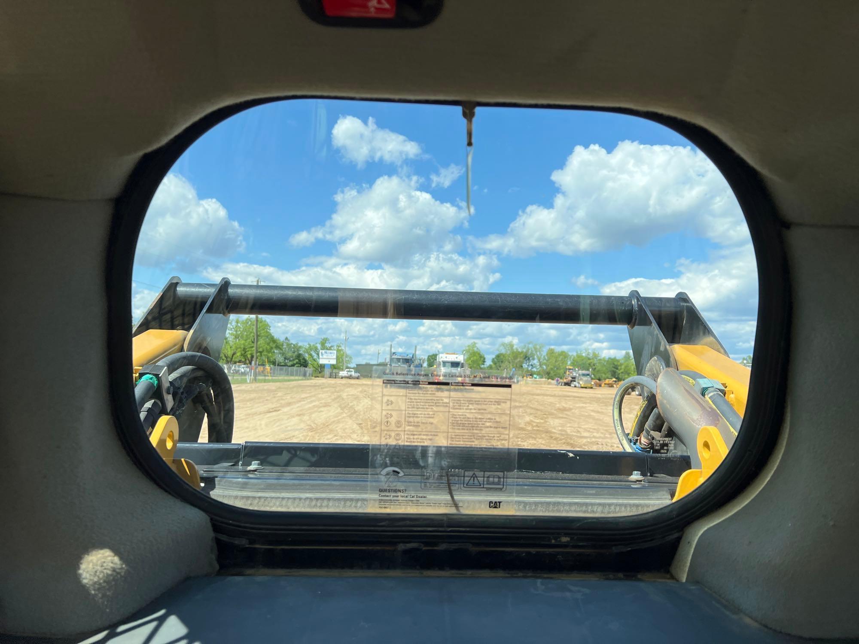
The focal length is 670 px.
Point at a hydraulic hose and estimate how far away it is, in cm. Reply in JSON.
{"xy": [188, 372], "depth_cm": 174.0}
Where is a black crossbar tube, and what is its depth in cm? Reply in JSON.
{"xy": [427, 303], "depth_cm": 148.9}
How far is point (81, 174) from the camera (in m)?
1.305
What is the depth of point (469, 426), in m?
1.457
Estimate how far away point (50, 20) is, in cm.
104.9
